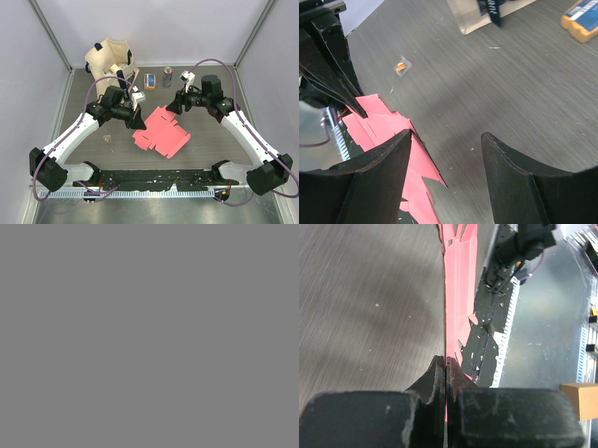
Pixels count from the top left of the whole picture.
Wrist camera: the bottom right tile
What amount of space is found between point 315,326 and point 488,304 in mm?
356

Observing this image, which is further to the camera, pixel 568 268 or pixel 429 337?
pixel 568 268

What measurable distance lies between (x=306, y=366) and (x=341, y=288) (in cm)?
13.1

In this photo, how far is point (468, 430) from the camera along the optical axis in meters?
0.03

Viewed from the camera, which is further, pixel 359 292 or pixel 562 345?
pixel 562 345

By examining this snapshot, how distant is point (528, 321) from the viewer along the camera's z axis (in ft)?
1.71

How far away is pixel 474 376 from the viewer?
1.347 ft

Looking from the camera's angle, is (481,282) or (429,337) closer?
(429,337)

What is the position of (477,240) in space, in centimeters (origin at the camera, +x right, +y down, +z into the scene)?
(7.3, -24.3, 45.6)

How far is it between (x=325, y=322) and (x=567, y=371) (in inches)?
26.61

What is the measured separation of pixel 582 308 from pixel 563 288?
13.9 cm

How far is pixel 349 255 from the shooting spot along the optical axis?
1.012 feet

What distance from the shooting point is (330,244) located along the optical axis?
29.6 centimetres

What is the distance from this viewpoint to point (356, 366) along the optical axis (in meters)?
0.30

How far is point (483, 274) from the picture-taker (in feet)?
1.48

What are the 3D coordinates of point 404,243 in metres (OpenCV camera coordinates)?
(-0.087, -0.184, 0.359)

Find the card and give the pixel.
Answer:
(457, 280)

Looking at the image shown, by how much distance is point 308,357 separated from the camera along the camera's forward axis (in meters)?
0.27
